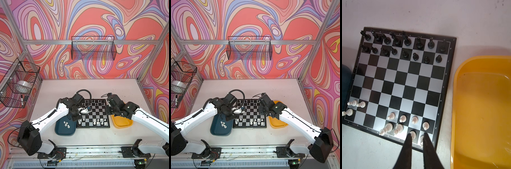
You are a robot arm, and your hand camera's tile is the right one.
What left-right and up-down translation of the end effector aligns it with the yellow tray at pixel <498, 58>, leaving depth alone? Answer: Right 15.8 centimetres, up 4.8 centimetres
